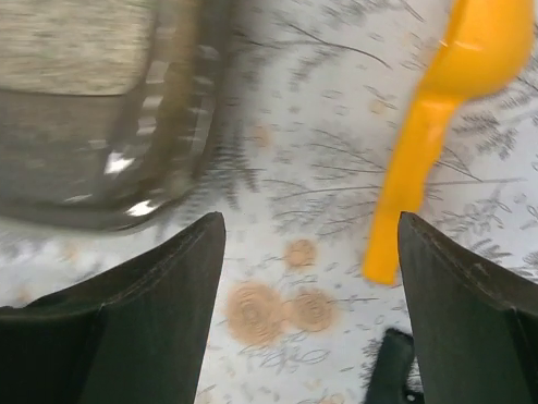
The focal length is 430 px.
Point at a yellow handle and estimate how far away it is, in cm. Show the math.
Position in the image: (419, 143)
Endpoints: (370, 278), (438, 96)
Size in the image = √((438 − 370)² + (278 − 96)²) = 194 px
Physical size ≈ 11.0 cm
Distance from the camera = focal length × physical size ÷ size in the image = 430 × 11.0 ÷ 194 = 24.4 cm
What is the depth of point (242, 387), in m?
0.299
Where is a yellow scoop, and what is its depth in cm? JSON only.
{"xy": [487, 43], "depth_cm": 19.0}
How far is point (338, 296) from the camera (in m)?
0.276
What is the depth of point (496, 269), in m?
0.096
